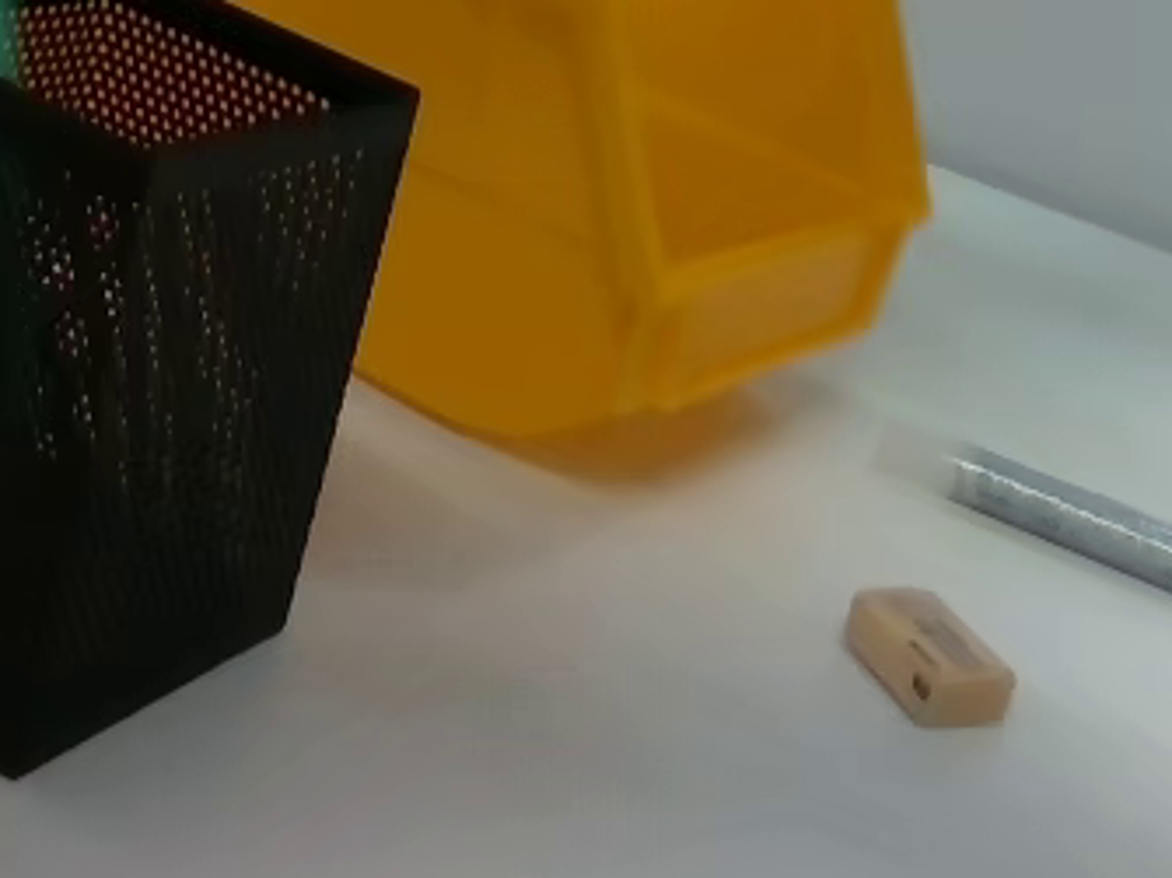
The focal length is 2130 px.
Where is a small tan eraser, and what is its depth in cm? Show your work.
Position in the image: (911, 641)
Edges: (861, 593), (990, 722)
Size in the image = sqrt((990 - 861)^2 + (722 - 593)^2) = 182 px
Real size: about 3.7 cm
Depth = focal length * real size / size in the image = 2130 * 3.7 / 182 = 43.3 cm
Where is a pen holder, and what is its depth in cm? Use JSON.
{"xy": [54, 327], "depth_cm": 32.0}
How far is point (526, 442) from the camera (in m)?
0.511
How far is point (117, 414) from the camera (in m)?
0.325
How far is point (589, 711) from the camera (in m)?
0.408
